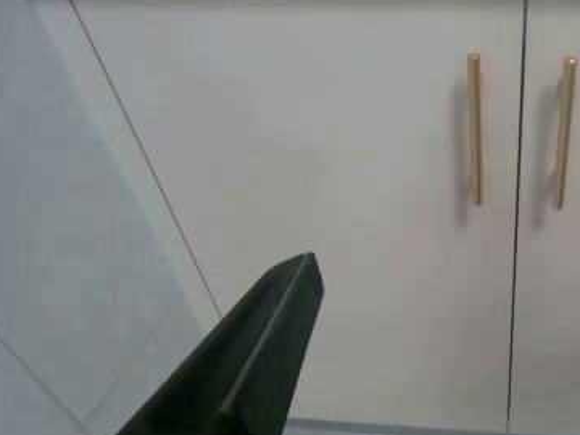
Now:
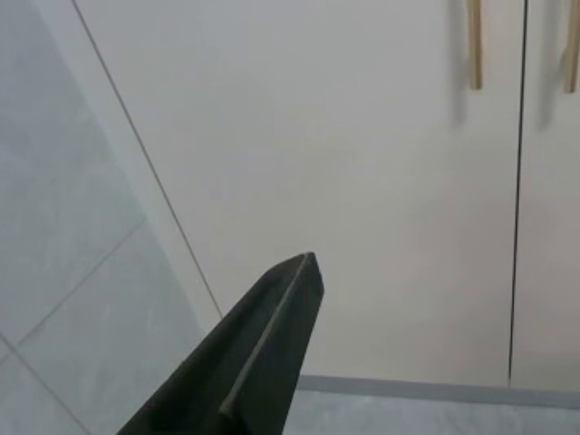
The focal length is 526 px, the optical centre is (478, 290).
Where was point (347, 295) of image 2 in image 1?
[361, 357]
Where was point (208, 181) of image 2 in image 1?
[241, 266]
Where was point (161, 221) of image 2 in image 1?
[197, 296]
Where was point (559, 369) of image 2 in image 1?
[553, 418]
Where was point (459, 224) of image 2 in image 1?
[463, 303]
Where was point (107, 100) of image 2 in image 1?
[154, 203]
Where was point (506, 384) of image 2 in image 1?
[505, 430]
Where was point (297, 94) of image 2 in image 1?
[321, 202]
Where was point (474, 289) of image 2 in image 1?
[476, 353]
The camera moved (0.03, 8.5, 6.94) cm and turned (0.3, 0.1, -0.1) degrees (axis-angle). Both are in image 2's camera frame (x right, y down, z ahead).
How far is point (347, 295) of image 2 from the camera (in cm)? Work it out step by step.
In image 1: (361, 357)
Lens distortion: small
Corrected for the turn = (361, 357) rotated by (-0.3, -0.1, 0.1) degrees = (360, 360)
Shift in y = 360 - 295 = 65 px
Pixels from centre = 360 - 290 = 70 px
Depth = (focal length · move down - pixels from centre · move ahead) / shift = (526 · 8.5 - 70 · 6.94) / 65 = (4471 - 485.8) / 65 = 3985.2 / 65 = 61.3 cm
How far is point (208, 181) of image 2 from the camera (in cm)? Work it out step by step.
In image 1: (241, 266)
Lens distortion: small
Corrected for the turn = (241, 266) rotated by (-0.3, -0.1, 0.1) degrees = (240, 268)
Shift in y = 268 - 181 = 87 px
Pixels from centre = 268 - 290 = -22 px
Depth = (focal length · move down - pixels from centre · move ahead) / shift = (526 · 8.5 - (-22) · 6.94) / 87 = (4471 - (-152.68)) / 87 = 4623.68 / 87 = 53.1 cm
